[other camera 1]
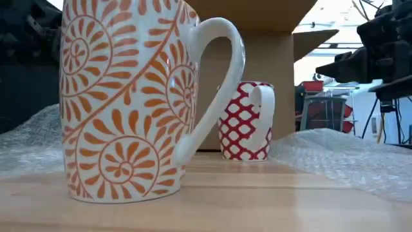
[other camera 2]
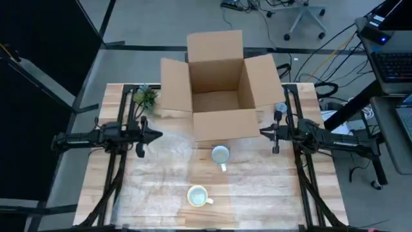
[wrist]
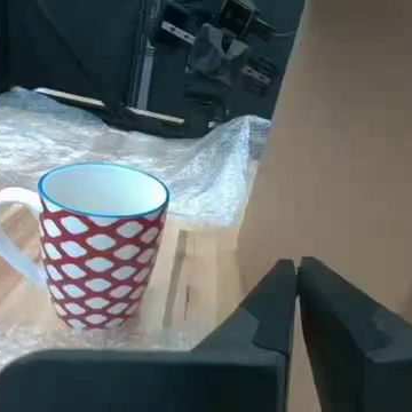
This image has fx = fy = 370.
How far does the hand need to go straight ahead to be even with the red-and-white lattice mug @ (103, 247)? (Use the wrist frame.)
about 4.3 inches
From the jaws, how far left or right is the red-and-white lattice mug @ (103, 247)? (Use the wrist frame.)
left 4.2 inches
